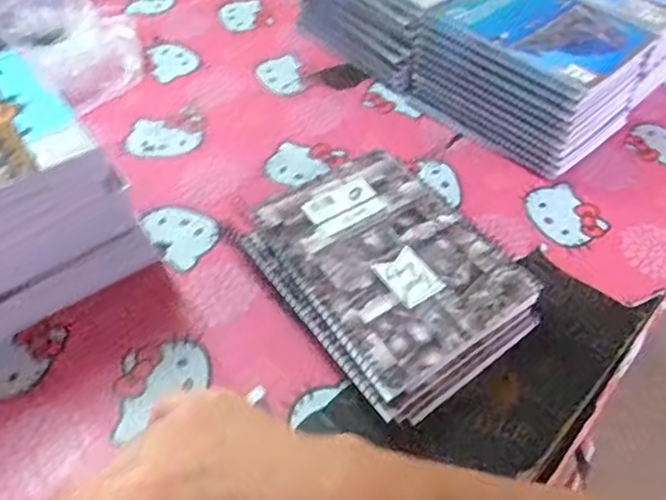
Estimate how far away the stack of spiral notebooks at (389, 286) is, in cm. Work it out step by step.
Edges: (308, 183), (472, 380)
True size ≈ 21.5 cm
Size in pixels = √((472 − 308)² + (380 − 183)²) = 256 px
Focal length ≈ 650 px
Distance from the camera = focal length × true size / size in pixels = 650 × 21.5 / 256 = 54.6 cm
